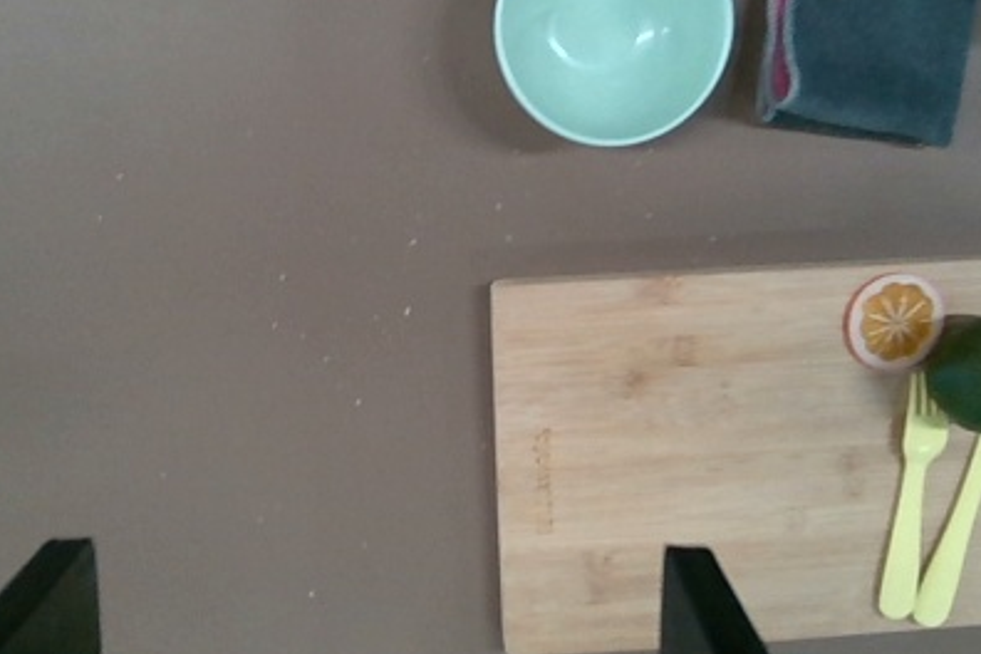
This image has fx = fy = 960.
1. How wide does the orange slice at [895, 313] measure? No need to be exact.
~0.06 meters
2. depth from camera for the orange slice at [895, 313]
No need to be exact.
~0.55 meters
